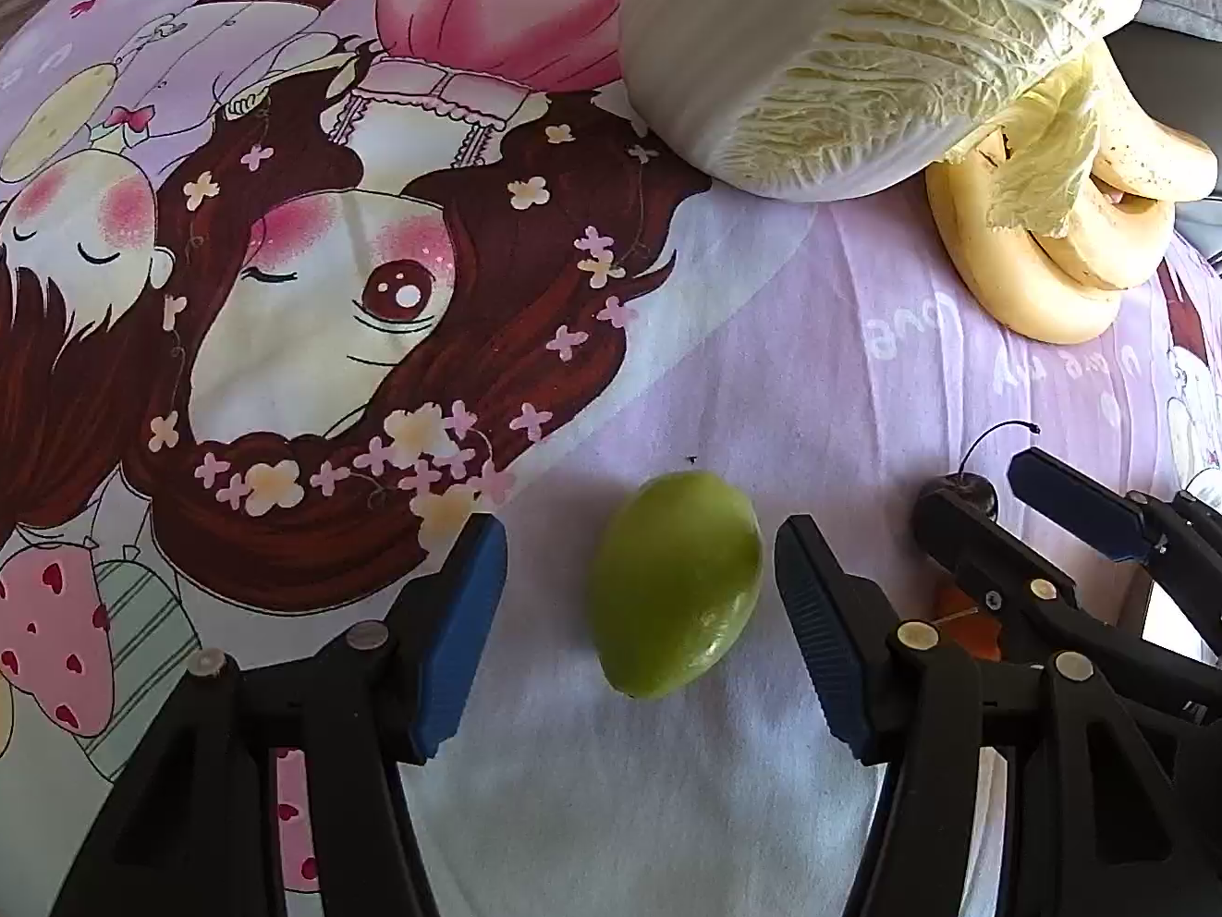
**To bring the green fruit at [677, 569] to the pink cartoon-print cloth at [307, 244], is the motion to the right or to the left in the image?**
left

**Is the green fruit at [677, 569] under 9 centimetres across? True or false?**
true

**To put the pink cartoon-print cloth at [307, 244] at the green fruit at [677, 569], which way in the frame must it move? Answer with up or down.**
down

